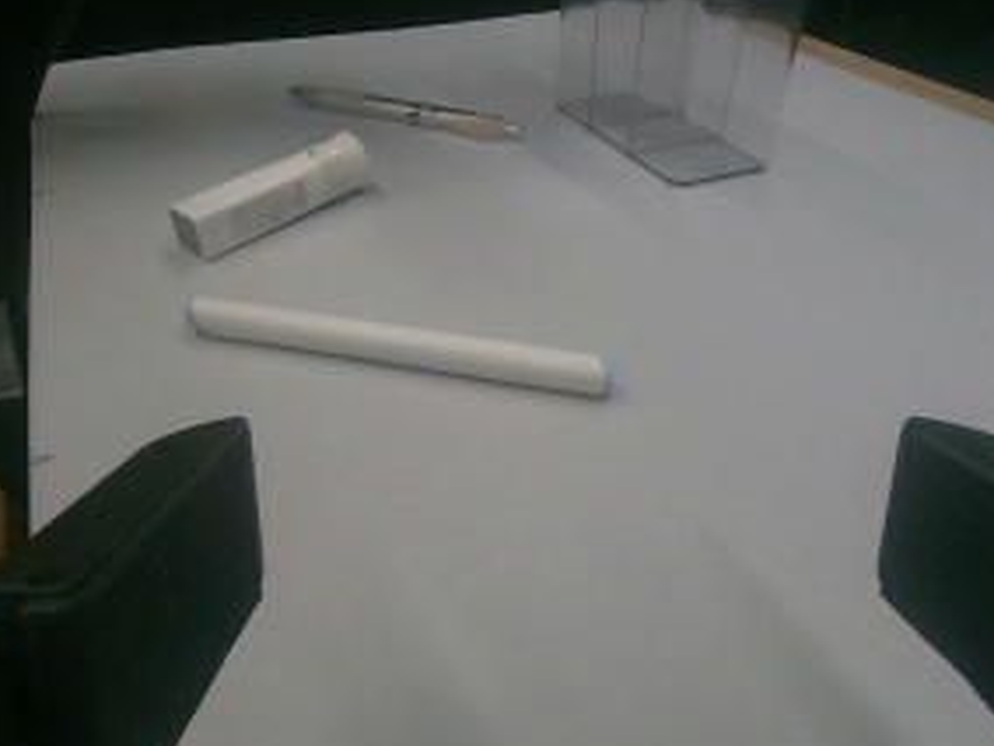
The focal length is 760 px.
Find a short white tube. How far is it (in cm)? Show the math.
Location: (267, 194)
Opposite edges: (178, 237), (365, 157)
Apparent size = √((365 - 178)² + (237 - 157)²) = 203 px
Real size ≈ 9.0 cm
Distance from the camera = focal length · real size / apparent size = 760 · 9.0 / 203 = 33.7 cm
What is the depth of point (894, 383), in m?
0.252
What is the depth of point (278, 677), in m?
0.168
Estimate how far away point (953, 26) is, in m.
1.330
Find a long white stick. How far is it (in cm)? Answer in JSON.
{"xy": [397, 348], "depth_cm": 24.9}
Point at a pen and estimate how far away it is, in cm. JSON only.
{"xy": [404, 106], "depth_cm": 42.4}
